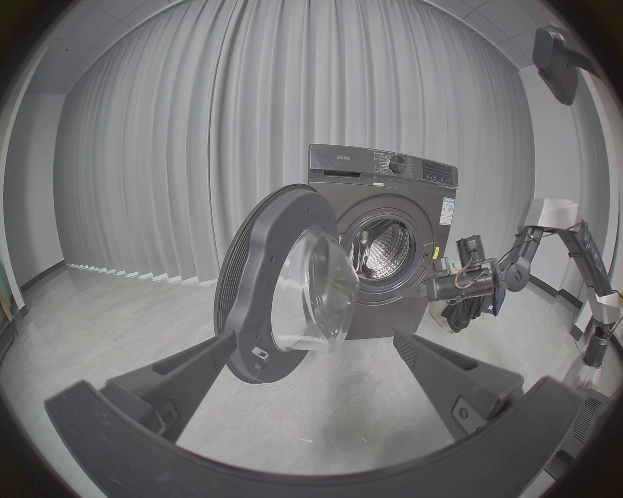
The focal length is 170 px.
| sensor-to-spot at pixel (250, 337) distance (centimeters) | 22.4 |
| viewer distance to the spot at pixel (187, 135) (centimeters) | 83.7 |
| the spot at pixel (461, 231) observed depth (centimeters) | 116.5 |
| the spot at pixel (219, 380) depth (centimeters) | 53.0 |
| closest between the spot at pixel (427, 311) and the spot at pixel (412, 256) | spot at pixel (412, 256) |
